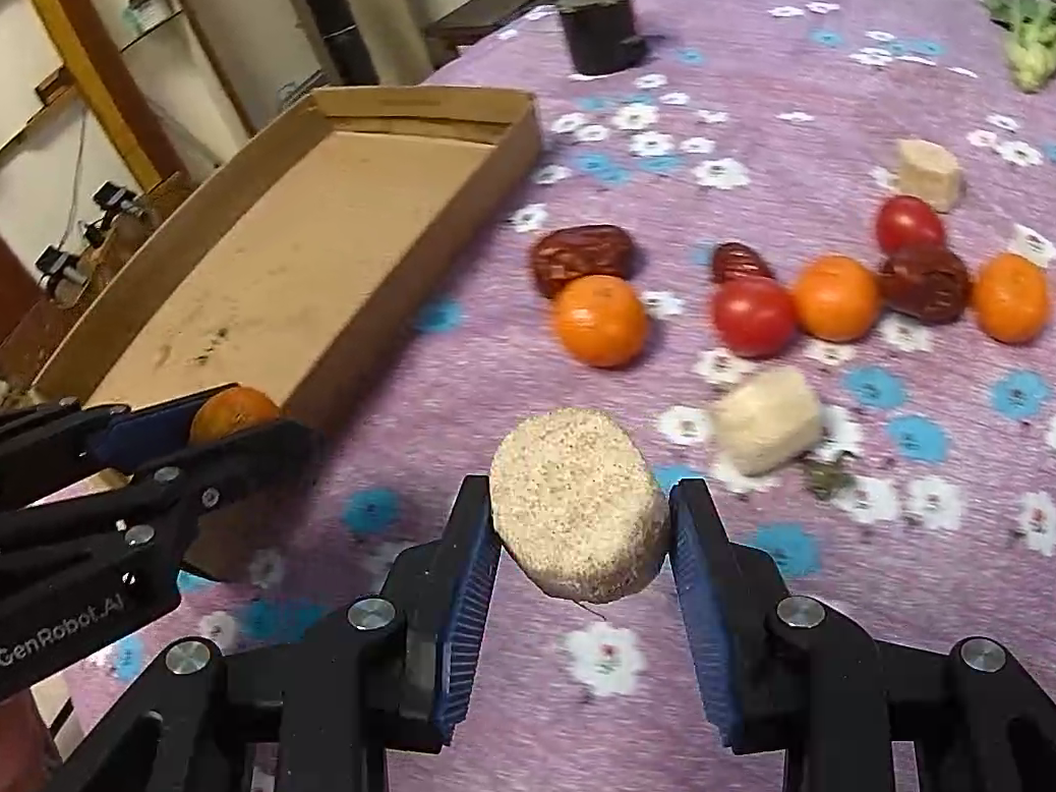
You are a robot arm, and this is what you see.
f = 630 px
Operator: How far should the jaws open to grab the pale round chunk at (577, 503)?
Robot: 28 millimeters
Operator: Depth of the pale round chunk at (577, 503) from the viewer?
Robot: 103 millimeters from the camera.
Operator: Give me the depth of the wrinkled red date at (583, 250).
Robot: Roughly 262 millimeters.
